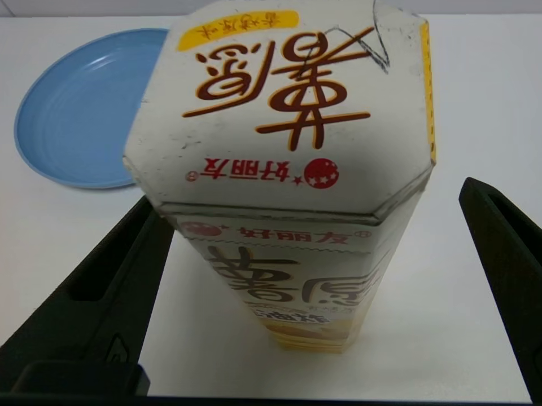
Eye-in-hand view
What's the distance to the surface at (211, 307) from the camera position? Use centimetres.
Estimated at 26.9 centimetres.
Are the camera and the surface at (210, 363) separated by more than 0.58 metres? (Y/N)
N
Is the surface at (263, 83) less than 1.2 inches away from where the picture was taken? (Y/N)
N
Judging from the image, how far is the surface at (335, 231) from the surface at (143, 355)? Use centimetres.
24.0 centimetres
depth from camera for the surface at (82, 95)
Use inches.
Approximately 15.4 inches.
